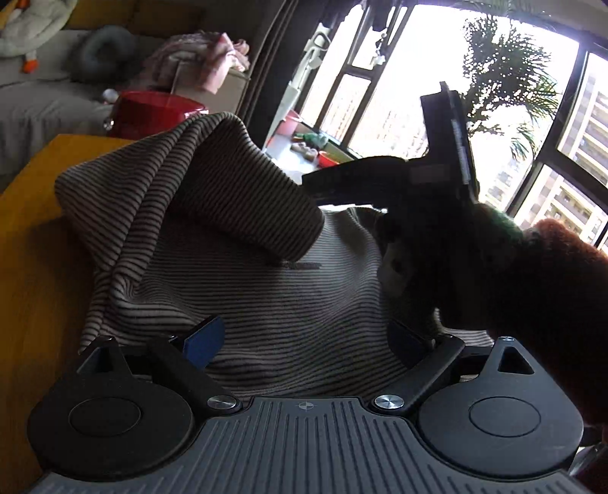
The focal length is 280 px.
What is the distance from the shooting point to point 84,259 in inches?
6.18

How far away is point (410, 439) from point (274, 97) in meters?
1.568

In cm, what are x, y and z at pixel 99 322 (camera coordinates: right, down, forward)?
(-11.1, 3.8, 12.1)

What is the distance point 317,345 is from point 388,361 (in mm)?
47

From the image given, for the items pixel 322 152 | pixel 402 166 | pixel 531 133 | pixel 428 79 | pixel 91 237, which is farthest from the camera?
pixel 322 152

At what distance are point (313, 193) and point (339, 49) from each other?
3.979 m

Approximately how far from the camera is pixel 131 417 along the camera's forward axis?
0.049 metres

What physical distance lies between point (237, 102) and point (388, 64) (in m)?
2.522

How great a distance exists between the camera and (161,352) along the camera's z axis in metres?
0.081

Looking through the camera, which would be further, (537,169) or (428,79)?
(428,79)

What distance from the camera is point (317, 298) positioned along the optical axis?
8.59 inches

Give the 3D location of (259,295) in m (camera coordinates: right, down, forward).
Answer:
(-0.031, 0.031, 0.196)

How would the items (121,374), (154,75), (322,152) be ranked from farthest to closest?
(322,152)
(154,75)
(121,374)

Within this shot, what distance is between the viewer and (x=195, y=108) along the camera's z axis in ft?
1.804

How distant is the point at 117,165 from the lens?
0.545 ft

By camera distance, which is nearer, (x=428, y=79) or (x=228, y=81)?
(x=228, y=81)

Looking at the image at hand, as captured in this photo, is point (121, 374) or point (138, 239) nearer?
point (121, 374)

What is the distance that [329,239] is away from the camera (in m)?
0.307

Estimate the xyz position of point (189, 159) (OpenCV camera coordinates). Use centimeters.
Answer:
(-8.1, -6.4, 18.2)

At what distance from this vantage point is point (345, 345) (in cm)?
17.6

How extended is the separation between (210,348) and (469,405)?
4.26 inches

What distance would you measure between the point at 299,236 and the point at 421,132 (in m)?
2.579

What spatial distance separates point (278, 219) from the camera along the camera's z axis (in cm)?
21.9
